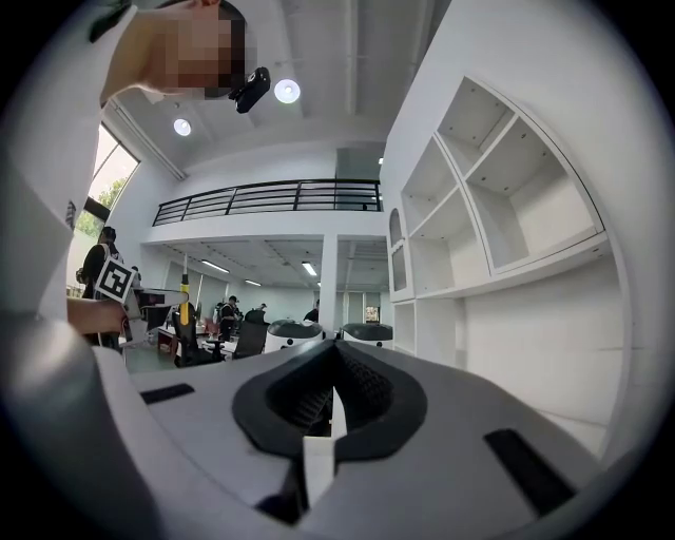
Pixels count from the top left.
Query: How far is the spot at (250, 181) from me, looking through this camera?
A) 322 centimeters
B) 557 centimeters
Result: A
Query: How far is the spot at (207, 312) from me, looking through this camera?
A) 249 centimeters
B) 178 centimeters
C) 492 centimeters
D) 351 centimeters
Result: C
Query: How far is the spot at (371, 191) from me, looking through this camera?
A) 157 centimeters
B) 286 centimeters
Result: B
